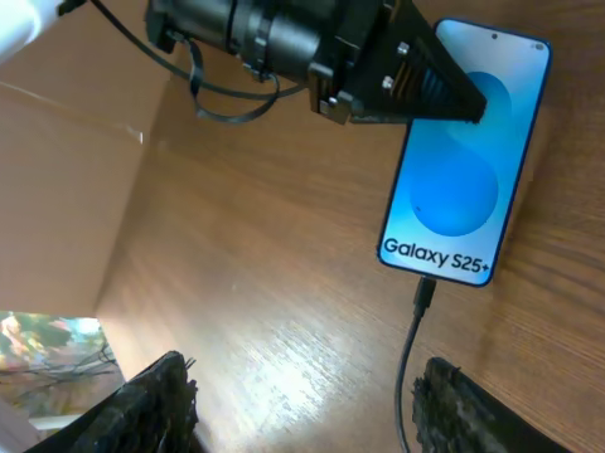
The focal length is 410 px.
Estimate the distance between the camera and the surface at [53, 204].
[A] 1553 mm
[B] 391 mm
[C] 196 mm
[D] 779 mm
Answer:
D
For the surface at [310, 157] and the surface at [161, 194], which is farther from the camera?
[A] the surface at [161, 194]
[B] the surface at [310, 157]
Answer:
A
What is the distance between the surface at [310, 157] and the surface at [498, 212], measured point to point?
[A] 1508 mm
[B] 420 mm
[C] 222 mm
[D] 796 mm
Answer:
C
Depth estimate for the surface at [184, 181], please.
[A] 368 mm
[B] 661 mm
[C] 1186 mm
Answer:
B
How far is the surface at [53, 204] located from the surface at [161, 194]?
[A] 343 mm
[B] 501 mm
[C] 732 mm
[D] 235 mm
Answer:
D
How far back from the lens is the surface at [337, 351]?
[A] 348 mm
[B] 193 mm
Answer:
A
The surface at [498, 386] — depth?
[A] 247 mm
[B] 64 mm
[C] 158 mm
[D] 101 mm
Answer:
A
